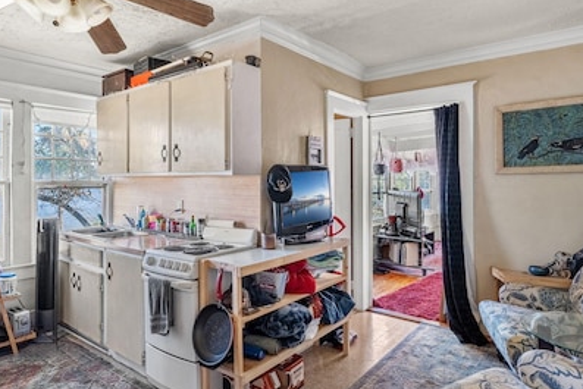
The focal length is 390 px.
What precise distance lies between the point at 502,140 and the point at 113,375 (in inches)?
144

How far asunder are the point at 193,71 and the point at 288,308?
1.85 metres

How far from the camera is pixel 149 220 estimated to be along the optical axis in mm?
3576

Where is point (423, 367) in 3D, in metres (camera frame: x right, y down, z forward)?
(0.94, 1.28, 3.05)

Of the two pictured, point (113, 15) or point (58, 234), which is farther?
point (58, 234)

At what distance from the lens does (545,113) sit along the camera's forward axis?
3440 millimetres

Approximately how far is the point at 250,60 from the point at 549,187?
2613 mm

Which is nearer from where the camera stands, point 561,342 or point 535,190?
point 561,342

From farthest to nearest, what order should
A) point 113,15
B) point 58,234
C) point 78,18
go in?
point 58,234
point 113,15
point 78,18

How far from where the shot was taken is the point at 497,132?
361 centimetres

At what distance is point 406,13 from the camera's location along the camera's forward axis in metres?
2.88

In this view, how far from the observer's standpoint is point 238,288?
2.12 m

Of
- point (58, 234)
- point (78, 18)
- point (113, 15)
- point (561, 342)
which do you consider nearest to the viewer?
point (78, 18)

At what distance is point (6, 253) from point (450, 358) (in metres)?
3.86

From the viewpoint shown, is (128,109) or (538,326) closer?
(538,326)

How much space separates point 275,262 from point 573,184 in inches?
99.4

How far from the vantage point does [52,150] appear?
3.53m

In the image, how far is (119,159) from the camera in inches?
135

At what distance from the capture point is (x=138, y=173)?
3242mm

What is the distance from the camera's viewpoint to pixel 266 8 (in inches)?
105

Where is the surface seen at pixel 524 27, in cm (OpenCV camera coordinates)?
(176, -129, 325)

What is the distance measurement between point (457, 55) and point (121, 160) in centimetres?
322

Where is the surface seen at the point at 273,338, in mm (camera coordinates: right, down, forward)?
(-132, 893, 2426)
